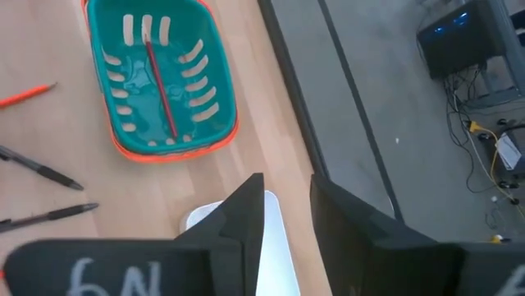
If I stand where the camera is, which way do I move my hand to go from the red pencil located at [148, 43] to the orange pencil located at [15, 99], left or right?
left
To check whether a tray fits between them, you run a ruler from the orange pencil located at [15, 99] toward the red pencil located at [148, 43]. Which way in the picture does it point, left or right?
right
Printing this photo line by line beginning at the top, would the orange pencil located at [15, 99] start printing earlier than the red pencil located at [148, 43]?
no
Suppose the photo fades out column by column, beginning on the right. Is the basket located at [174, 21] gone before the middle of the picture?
no
